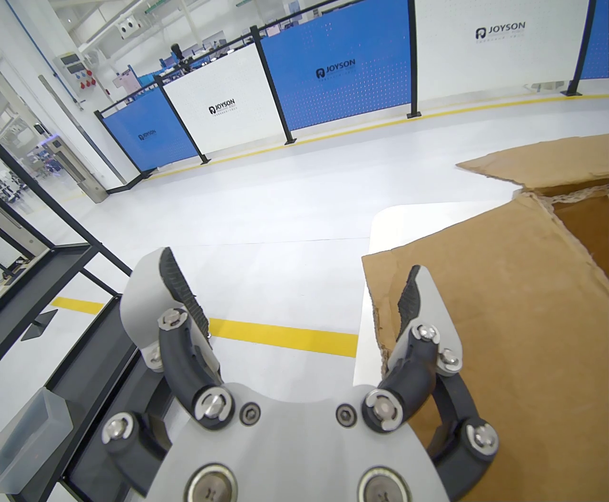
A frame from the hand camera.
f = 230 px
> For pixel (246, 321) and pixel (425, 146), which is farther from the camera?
Looks like pixel (425, 146).
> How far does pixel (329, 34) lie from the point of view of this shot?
Looks like 6.6 ft.
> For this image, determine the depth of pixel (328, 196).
It's roughly 5.7 ft from the lens.
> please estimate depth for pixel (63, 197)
Pixel (63, 197) sits about 12.3 ft away.
